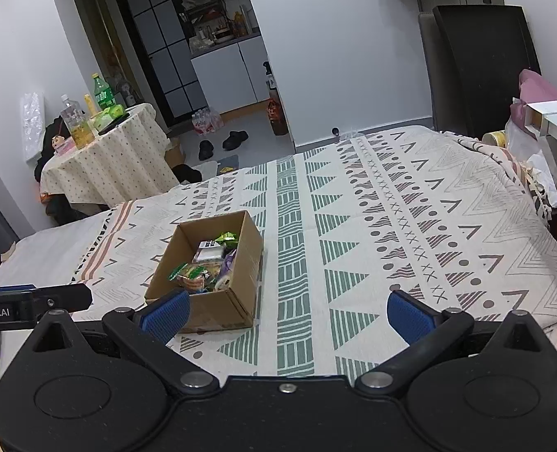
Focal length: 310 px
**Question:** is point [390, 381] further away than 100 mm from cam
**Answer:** No.

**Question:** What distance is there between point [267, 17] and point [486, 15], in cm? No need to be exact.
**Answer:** About 114 cm apart.

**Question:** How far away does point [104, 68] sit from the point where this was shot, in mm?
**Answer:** Point [104, 68] sits about 2641 mm away.

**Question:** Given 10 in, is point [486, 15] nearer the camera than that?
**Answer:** No.

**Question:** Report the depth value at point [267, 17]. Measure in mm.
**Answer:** 1349 mm from the camera.

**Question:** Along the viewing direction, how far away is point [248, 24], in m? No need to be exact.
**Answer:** 2.67 m from the camera.

